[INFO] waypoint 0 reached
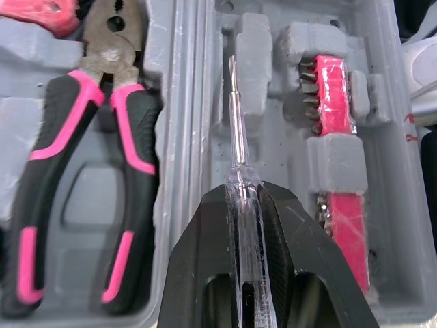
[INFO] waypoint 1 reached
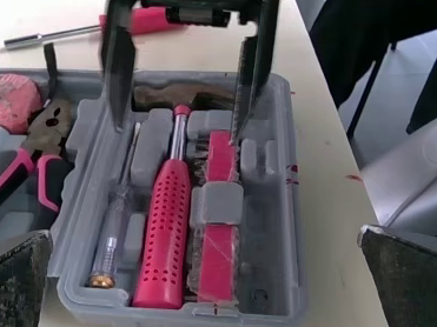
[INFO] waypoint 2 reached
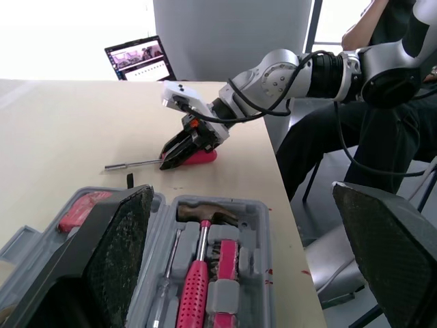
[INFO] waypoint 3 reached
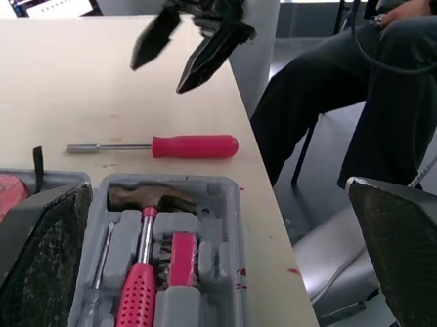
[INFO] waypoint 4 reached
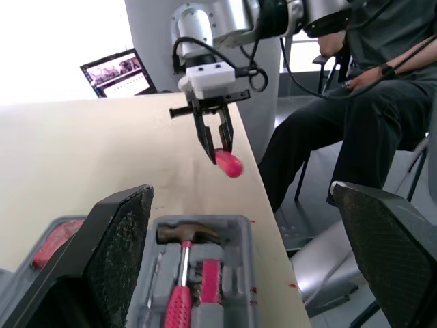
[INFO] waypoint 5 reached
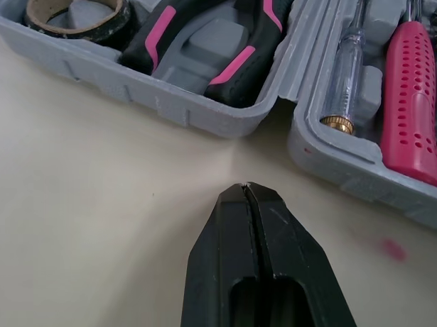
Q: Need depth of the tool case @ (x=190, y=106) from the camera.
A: 3.7 in
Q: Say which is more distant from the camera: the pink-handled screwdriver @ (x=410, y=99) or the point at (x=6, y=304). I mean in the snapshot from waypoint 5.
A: the pink-handled screwdriver @ (x=410, y=99)
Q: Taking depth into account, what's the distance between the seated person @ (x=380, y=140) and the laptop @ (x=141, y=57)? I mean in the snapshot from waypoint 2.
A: 34.8 in
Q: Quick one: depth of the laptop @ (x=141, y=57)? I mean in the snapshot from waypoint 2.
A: 40.5 in
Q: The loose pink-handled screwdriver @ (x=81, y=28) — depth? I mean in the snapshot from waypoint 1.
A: 16.2 in
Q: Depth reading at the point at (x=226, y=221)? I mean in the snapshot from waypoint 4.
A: 12.4 in
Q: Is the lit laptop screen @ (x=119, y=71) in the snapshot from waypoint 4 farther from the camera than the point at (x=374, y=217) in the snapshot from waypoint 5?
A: yes
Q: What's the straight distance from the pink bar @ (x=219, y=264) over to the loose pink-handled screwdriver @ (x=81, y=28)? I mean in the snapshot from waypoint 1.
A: 11.0 in
